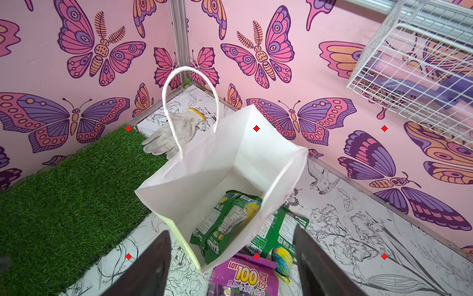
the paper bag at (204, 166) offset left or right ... Left: 48 mm.
